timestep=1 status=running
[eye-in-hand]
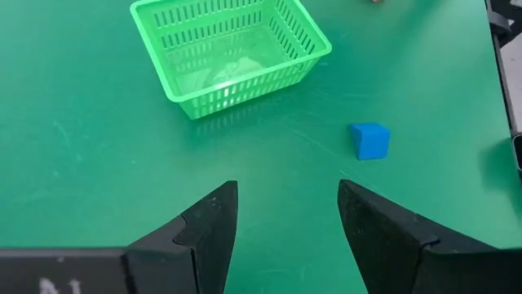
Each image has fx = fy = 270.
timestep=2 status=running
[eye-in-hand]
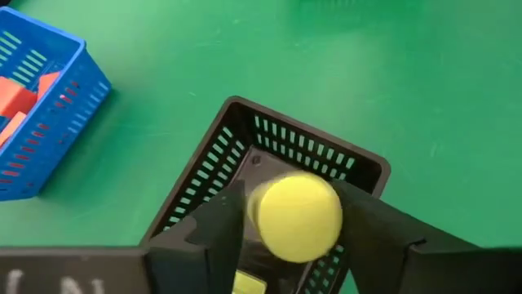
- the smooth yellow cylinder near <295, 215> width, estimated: 3 centimetres
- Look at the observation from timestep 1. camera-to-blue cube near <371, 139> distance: 25 centimetres
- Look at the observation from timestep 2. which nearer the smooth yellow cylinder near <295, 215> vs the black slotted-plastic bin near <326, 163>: The smooth yellow cylinder
